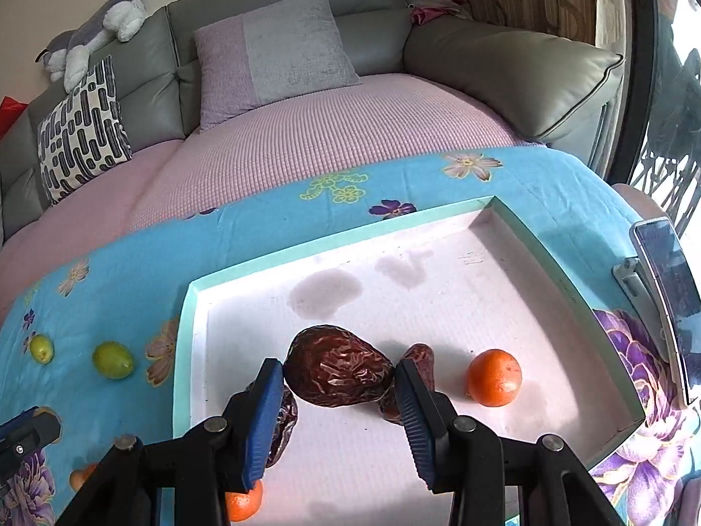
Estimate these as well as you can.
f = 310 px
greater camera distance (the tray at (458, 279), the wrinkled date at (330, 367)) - The tray
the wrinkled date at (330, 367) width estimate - 42 millimetres
